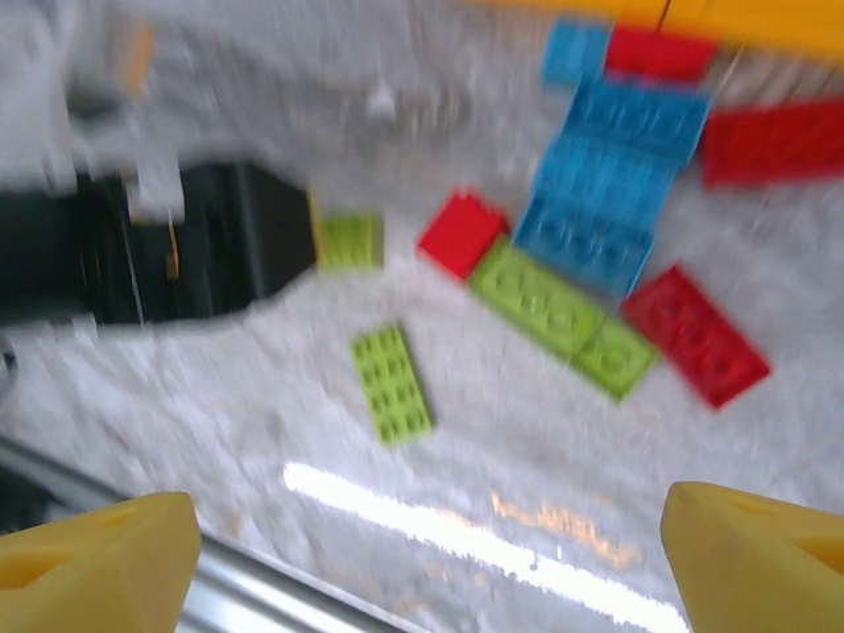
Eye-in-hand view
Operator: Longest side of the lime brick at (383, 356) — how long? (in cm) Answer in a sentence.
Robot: I'd say 6.4 centimeters.
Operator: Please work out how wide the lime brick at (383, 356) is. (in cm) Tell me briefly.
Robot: Looks like 3.1 centimeters.
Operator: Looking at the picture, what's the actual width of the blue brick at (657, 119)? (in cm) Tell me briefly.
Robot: Roughly 3.0 centimeters.
